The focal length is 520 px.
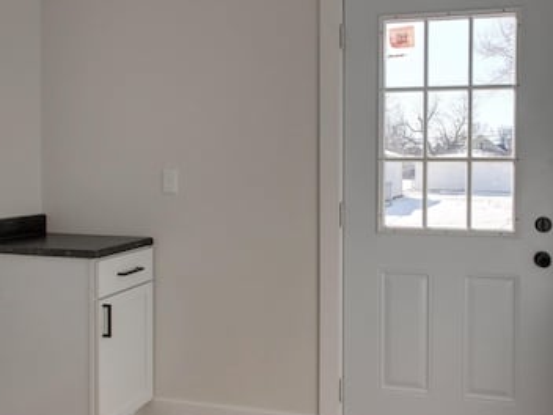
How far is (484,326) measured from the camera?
87.0 inches

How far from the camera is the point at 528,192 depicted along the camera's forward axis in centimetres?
209

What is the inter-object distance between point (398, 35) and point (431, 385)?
1592 mm

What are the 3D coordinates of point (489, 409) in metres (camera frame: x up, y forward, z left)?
(-0.89, 2.22, -0.94)

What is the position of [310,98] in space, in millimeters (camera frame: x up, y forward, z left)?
(515, 2405, -164)

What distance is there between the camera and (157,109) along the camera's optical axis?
107 inches

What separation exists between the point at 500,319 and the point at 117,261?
1741mm

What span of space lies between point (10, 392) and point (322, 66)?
6.74 feet

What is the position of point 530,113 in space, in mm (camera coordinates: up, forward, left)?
(398, 2060, -1084)

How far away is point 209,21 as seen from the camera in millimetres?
2575

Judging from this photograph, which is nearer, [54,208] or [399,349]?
[399,349]

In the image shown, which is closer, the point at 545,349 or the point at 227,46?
the point at 545,349

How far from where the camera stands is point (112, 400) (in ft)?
8.29

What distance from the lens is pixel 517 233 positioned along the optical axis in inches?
83.7

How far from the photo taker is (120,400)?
2578 millimetres

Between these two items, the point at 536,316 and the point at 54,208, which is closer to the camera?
the point at 536,316

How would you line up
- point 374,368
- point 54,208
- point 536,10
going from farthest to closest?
point 54,208 → point 374,368 → point 536,10

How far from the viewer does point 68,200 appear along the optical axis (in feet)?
9.68

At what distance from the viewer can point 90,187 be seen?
9.50ft

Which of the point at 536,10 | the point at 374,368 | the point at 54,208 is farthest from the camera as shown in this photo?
the point at 54,208

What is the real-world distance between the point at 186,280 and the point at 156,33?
4.13 feet

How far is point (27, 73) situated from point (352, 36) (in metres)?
1.72

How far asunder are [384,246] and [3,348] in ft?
5.87
